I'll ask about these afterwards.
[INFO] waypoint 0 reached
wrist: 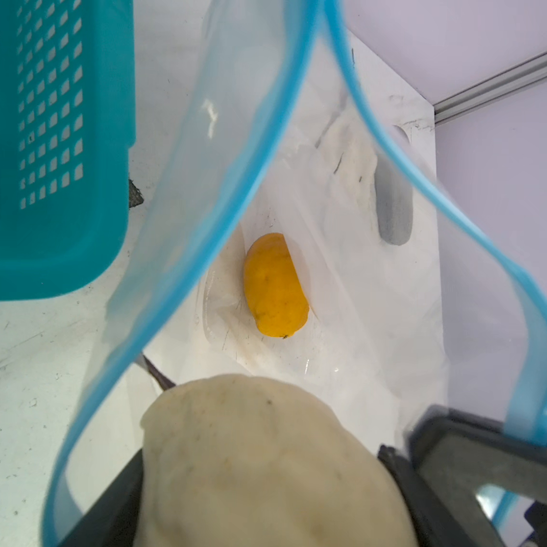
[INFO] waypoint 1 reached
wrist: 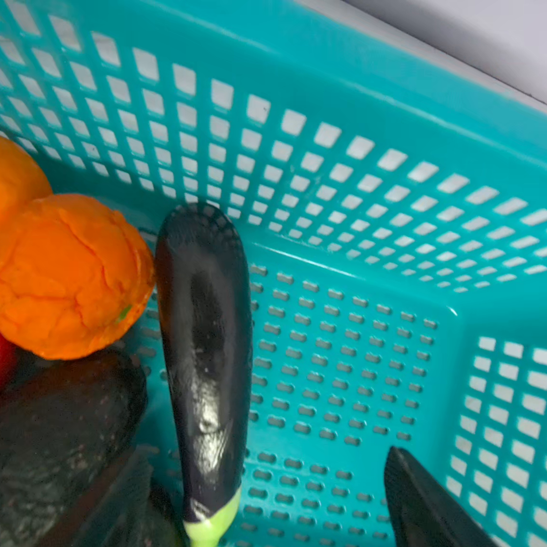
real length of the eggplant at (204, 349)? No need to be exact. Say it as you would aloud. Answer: Six inches
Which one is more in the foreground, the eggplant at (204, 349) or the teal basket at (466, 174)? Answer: The teal basket
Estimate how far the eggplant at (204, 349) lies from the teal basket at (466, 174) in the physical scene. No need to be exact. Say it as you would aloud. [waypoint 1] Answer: Four inches
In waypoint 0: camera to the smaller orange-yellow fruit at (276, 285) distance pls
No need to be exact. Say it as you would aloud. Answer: Ten inches
